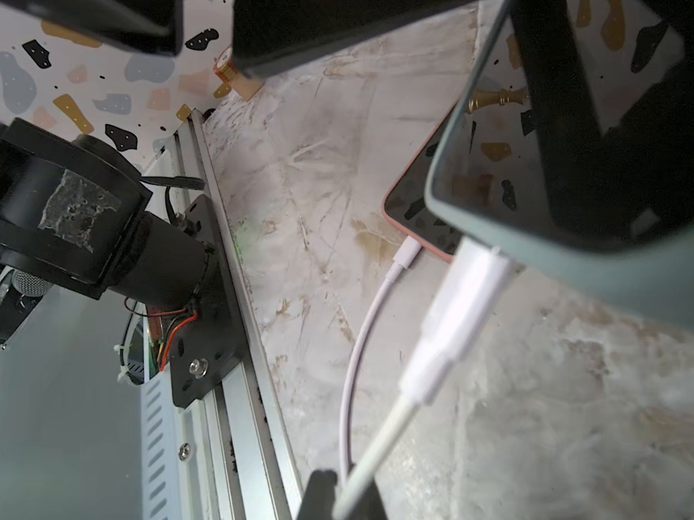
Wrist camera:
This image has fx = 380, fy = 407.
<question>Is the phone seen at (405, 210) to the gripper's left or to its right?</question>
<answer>right</answer>
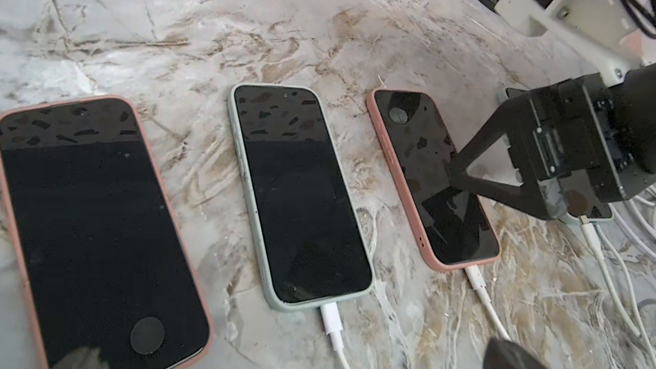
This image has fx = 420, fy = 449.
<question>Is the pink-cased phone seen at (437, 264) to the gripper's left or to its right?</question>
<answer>right</answer>
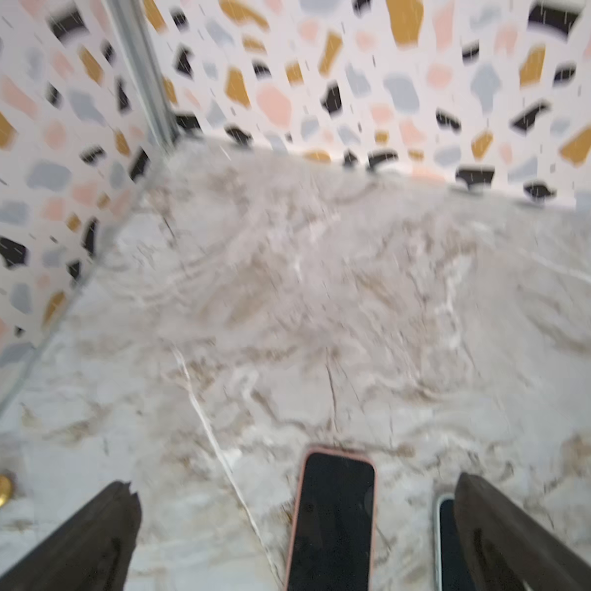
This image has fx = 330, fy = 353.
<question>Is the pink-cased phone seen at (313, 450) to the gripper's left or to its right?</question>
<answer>right</answer>
